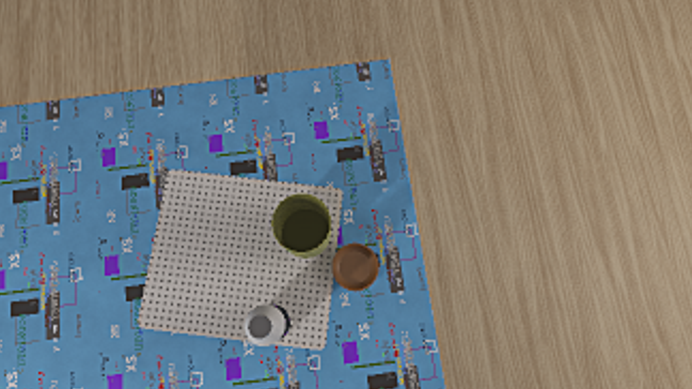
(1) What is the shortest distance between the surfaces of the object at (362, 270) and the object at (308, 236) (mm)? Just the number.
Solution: 19
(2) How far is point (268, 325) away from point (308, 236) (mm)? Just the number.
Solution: 227
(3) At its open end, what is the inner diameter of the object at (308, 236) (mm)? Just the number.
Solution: 86
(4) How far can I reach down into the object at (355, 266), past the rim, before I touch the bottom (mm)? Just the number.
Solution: 12
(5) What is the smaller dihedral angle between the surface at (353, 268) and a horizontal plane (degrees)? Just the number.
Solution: 1
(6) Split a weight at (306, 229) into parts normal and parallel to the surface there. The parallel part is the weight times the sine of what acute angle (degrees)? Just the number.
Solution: 0
